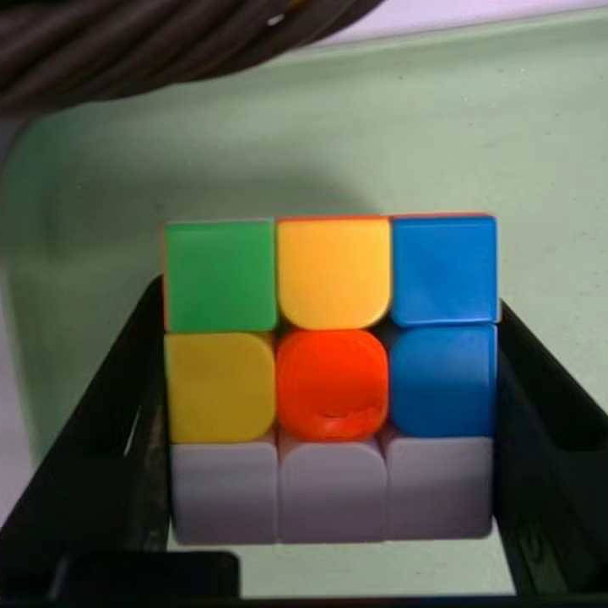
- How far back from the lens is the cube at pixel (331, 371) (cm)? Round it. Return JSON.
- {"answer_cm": 9}
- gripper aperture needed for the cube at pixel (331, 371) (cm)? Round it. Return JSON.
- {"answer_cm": 2}
